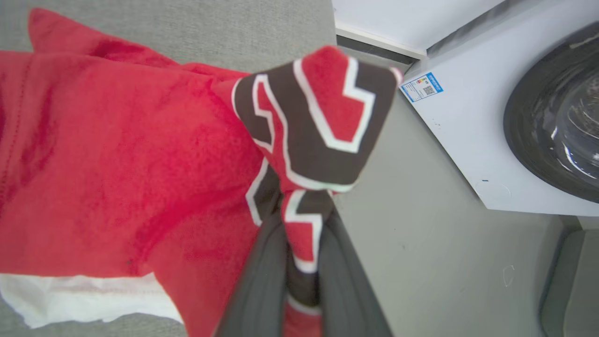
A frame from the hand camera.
[request] Say the depth of point (187,45). Give it in mm.
[reply] Approx. 176 millimetres
[request] How far back from the lens is point (98,310) in mm?
[reply] Approx. 125 millimetres
[request] Which is closer to the camera if you compare point (315,28) and point (452,113)?
[reply] Point (315,28)
